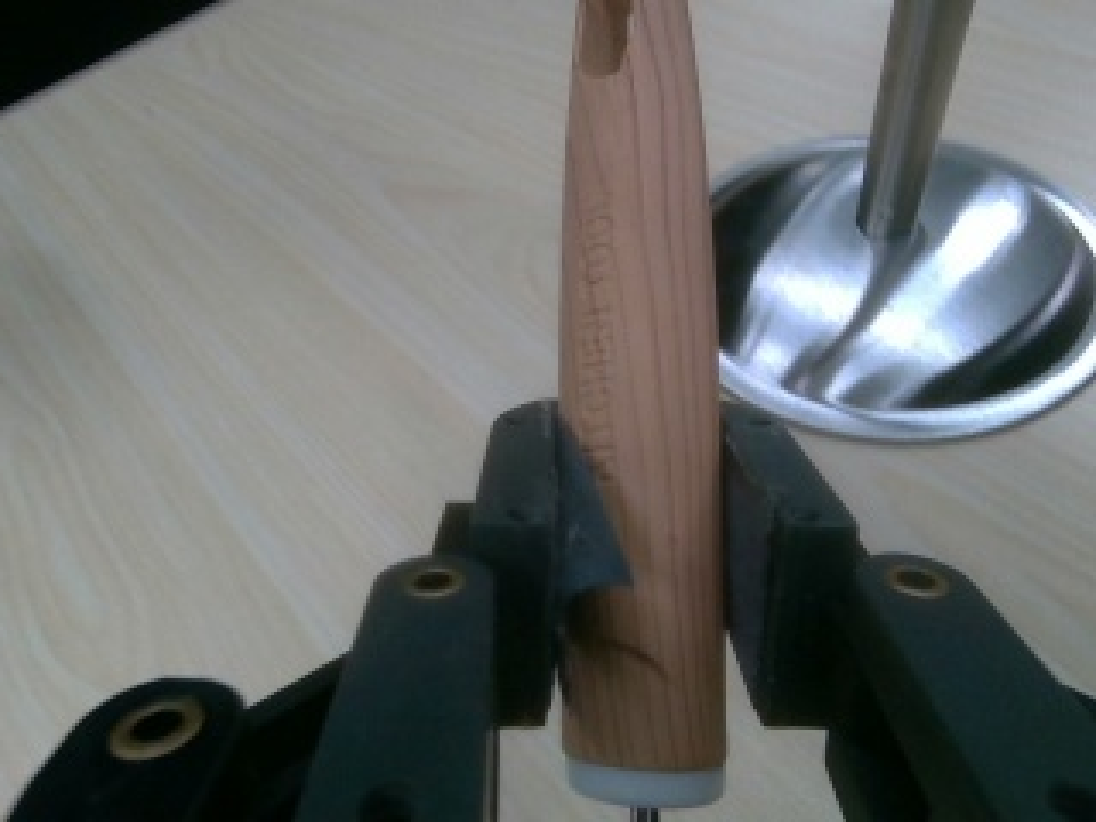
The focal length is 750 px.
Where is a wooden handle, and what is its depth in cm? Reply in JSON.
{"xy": [638, 323], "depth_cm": 9.0}
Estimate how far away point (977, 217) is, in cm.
25.6
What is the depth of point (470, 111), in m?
0.359
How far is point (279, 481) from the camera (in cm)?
24.4
